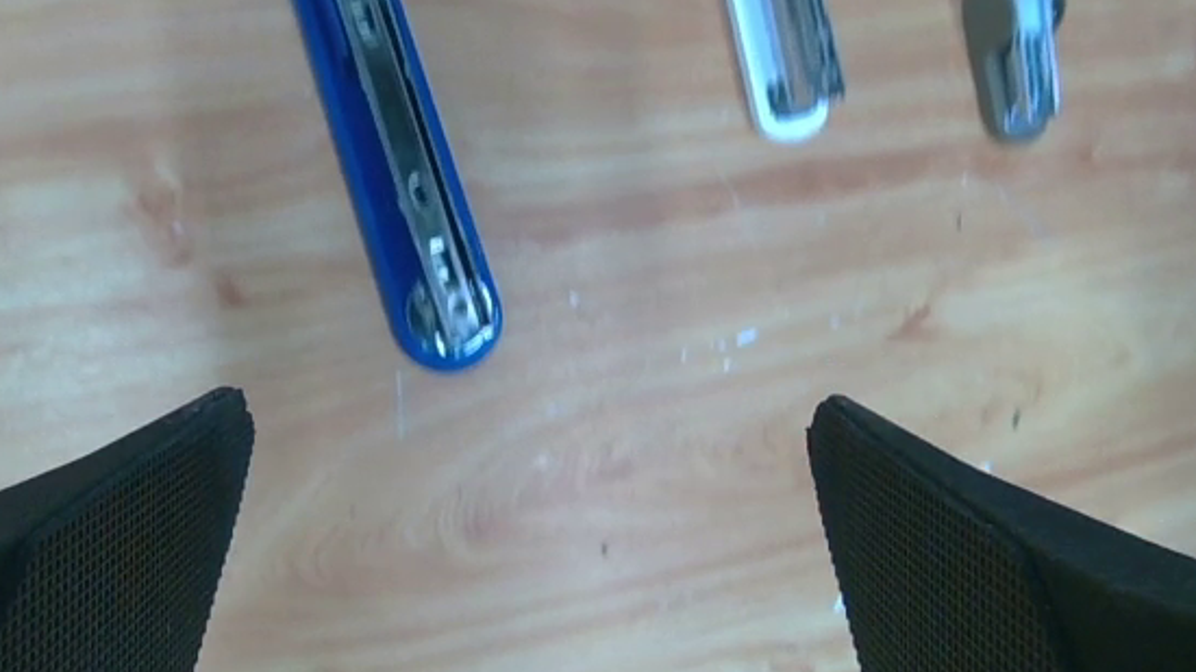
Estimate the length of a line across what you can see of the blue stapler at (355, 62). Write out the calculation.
Real size ≈ 3.3 cm
Opposite edges: (316, 75), (413, 44)
Size in pixels = √((413 − 316)² + (75 − 44)²) = 102 px
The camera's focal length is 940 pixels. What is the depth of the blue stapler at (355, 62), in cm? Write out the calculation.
Distance = focal length × real size / size in pixels = 940 × 3.3 / 102 = 30.4 cm
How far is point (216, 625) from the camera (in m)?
0.306
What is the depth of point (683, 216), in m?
0.346
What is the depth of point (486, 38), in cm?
32.3
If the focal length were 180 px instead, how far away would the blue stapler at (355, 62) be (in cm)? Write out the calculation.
Distance = focal length × real size / size in pixels = 180 × 3.3 / 102 = 5.8 cm
